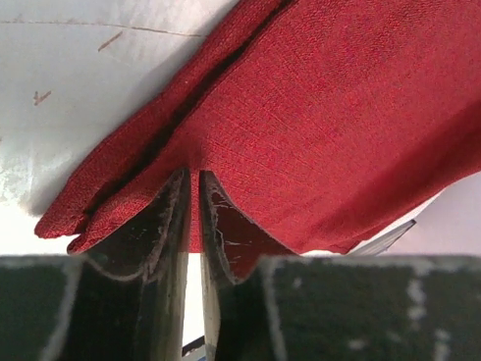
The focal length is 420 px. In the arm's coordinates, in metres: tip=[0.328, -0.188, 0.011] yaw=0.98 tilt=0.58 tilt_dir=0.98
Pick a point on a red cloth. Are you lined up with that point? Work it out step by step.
Red cloth: pixel (354, 93)
Going straight down, the gripper lands at: (186, 173)
Error right in the picture ≈ 0.087 m
Error up in the picture ≈ -0.006 m (as if seen from straight overhead; perspective puts the point's pixel above the landing spot)
Picture right, in the arm's axes = (cos(yaw), sin(yaw)) = (cos(0.98), sin(0.98)) = (0.557, 0.830)
Picture up, in the arm's axes = (-sin(yaw), cos(yaw)) = (-0.830, 0.557)
Move = error right × picture right + error up × picture up = 0.087 × (0.557, 0.830) + (-0.006) × (-0.830, 0.557) = (0.053, 0.069) m
Goal = tip + move = (0.328, -0.188) + (0.053, 0.069) = (0.381, -0.119) m
Distance to move = √(0.053² + 0.069²) = 0.087 m
Lined up (within 0.02 m)? 0.087 ≥ 0.02, so no
